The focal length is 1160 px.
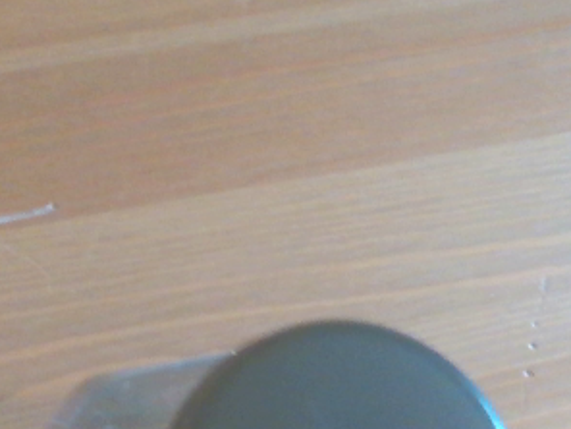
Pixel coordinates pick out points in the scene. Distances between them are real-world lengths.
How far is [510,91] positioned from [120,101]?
0.120m

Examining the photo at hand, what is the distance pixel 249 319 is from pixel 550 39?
0.134 meters

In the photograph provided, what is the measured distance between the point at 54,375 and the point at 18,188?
0.176 ft

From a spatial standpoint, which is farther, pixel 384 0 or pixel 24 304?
pixel 384 0

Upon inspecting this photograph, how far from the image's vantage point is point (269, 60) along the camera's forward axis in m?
0.350

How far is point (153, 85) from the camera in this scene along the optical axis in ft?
1.117

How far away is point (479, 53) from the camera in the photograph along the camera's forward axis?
1.200 feet

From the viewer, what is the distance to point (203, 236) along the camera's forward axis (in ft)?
1.084

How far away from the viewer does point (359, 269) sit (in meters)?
0.337

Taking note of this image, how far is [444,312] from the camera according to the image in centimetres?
33.9

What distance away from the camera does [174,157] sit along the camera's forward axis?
335mm

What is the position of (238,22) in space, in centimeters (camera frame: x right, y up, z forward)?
(-1.4, 5.8, 35.2)

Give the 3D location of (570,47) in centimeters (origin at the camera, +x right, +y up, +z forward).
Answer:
(8.9, 5.3, 37.3)

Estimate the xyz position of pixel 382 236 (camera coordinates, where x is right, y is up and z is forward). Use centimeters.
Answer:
(2.8, -0.6, 34.2)

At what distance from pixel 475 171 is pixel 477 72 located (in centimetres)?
3.2

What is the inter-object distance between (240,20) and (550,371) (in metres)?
0.138

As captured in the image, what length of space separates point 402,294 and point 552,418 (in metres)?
0.054

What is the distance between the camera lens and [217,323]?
12.76 inches

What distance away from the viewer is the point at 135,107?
0.337 meters
